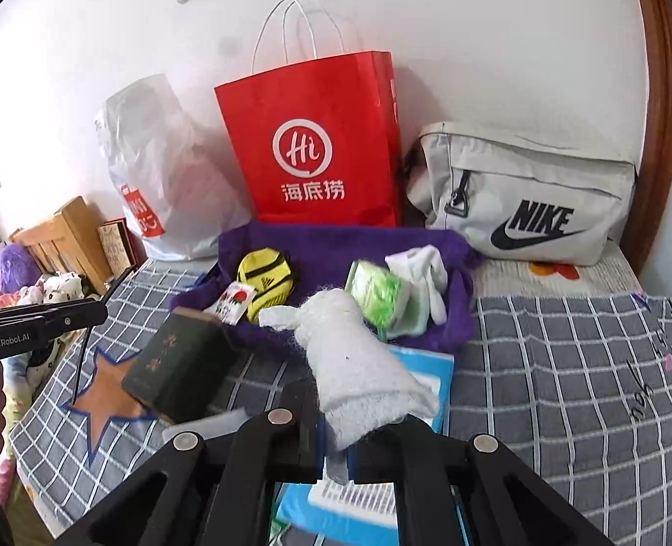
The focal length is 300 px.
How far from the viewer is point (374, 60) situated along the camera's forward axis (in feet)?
0.94

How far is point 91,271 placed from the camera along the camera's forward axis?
0.80 m

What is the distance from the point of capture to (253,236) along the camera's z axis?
477 millimetres

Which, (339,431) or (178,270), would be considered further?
(178,270)

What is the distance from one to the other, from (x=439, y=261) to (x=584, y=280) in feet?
0.78

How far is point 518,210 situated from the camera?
326 mm

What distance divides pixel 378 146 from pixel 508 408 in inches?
12.95

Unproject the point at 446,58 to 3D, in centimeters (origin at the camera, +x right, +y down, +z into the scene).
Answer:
(16.6, -32.4, 34.8)

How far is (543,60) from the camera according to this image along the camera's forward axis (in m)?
0.29

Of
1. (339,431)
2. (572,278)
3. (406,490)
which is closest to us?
(406,490)

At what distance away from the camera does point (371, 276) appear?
0.32 metres

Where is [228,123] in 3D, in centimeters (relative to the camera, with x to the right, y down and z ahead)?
(-15.7, -21.9, 38.3)

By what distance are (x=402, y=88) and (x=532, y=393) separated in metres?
0.44

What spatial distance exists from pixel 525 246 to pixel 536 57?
304 mm

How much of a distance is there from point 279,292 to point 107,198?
0.78 meters

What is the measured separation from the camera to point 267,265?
0.41 m

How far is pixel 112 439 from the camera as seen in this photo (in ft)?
0.80

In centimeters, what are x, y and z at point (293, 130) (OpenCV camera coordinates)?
(-5.6, -18.8, 36.6)

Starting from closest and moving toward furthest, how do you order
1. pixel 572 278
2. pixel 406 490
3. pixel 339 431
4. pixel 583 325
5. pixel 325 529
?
pixel 406 490, pixel 339 431, pixel 325 529, pixel 583 325, pixel 572 278

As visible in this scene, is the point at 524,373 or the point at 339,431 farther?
the point at 524,373

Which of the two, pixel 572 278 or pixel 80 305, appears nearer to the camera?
pixel 80 305

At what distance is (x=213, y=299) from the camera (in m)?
0.39

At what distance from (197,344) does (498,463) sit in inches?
11.18
